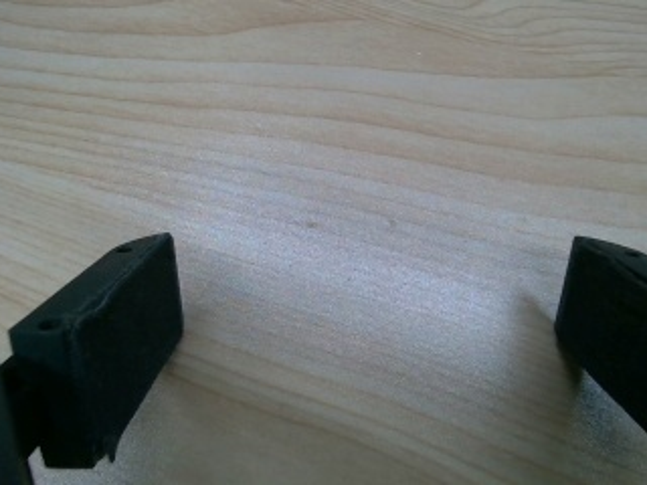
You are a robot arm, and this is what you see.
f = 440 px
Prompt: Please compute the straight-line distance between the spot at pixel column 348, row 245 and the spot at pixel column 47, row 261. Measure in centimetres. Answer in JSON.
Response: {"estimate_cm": 7.5}

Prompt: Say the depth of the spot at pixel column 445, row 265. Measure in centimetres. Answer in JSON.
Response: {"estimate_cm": 10.7}

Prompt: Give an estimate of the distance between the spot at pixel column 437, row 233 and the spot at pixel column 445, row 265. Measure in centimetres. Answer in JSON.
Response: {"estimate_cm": 0.9}

